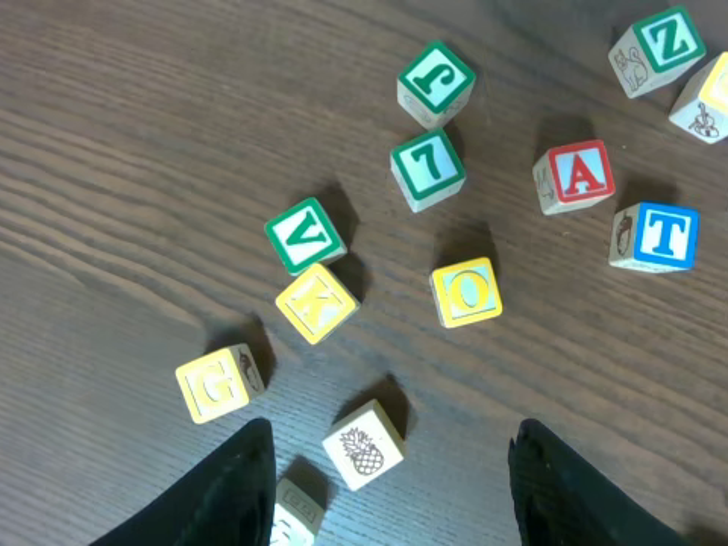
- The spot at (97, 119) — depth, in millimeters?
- Somewhere near 295 mm.
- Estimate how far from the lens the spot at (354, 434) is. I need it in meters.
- Looks like 0.241 m.
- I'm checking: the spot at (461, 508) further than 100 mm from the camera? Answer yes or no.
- Yes.
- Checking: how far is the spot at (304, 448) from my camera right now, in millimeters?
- That's 272 mm.
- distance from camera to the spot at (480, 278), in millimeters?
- It's 242 mm away.
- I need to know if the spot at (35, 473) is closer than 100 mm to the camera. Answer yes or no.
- No.
